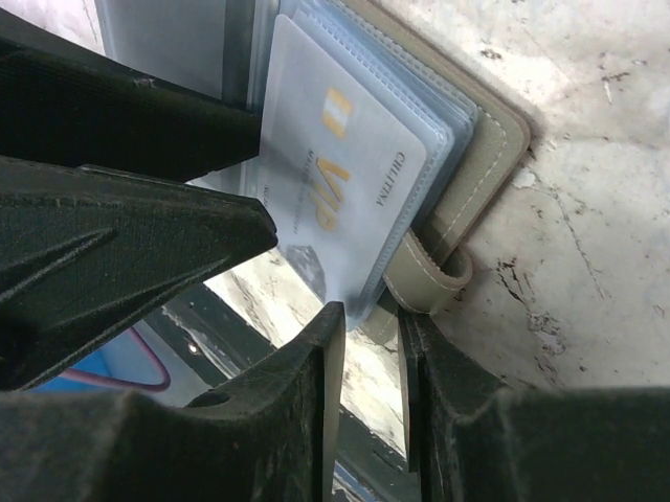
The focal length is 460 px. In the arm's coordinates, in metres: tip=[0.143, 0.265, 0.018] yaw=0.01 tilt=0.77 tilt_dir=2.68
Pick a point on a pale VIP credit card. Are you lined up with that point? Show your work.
Pale VIP credit card: pixel (342, 154)
Where the gripper would land if it went straight down: (373, 309)
Gap right in the picture ≈ -0.001 m
Gap up in the picture ≈ 0.054 m
Picture right, in the arm's axes = (cos(yaw), sin(yaw)) = (cos(0.01), sin(0.01)) = (1.000, 0.010)
Picture up, in the arm's axes = (-sin(yaw), cos(yaw)) = (-0.010, 1.000)
Move = gap right × picture right + gap up × picture up = -0.001 × (1.000, 0.010) + 0.054 × (-0.010, 1.000) = (-0.002, 0.054) m
New position = tip + move = (0.143, 0.265) + (-0.002, 0.054) = (0.141, 0.319) m
Distance to move = √((-0.002)² + 0.054²) = 0.054 m
Lined up (within 0.02 m)? 0.054 ≥ 0.02, so no
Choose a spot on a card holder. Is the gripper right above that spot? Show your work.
Card holder: pixel (422, 282)
Where the gripper would land if it went straight down: (373, 309)
Gap right in the picture ≈ 0.023 m
Gap up in the picture ≈ 0.024 m
Picture right, in the arm's axes = (cos(yaw), sin(yaw)) = (cos(0.01), sin(0.01)) = (1.000, 0.010)
Picture up, in the arm's axes = (-sin(yaw), cos(yaw)) = (-0.010, 1.000)
Move = gap right × picture right + gap up × picture up = 0.023 × (1.000, 0.010) + 0.024 × (-0.010, 1.000) = (0.023, 0.024) m
New position = tip + move = (0.143, 0.265) + (0.023, 0.024) = (0.166, 0.289) m
Distance to move = √(0.023² + 0.024²) = 0.033 m
Lined up (within 0.02 m)? 0.033 ≥ 0.02, so no
